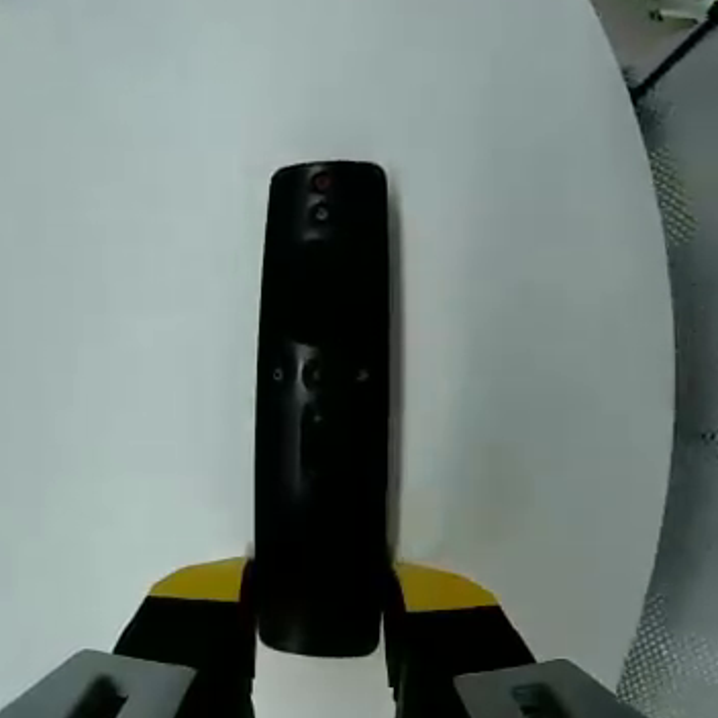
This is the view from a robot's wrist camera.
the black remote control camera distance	10 centimeters
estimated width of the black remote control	3 centimeters
